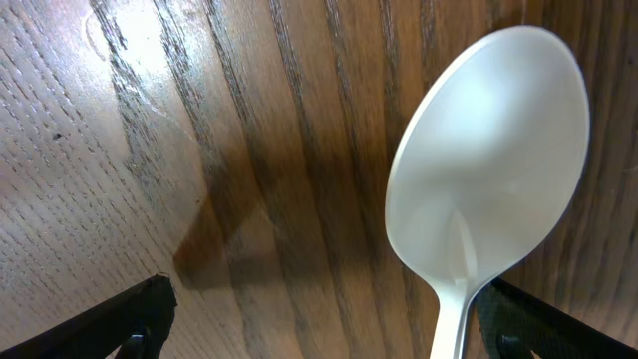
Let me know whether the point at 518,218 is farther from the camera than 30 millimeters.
yes
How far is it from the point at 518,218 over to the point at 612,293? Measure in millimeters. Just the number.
51
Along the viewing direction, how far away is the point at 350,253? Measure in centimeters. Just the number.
9.2
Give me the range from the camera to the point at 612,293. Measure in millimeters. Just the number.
95
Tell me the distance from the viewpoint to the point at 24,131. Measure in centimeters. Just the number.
7.8
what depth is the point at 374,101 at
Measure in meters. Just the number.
0.070
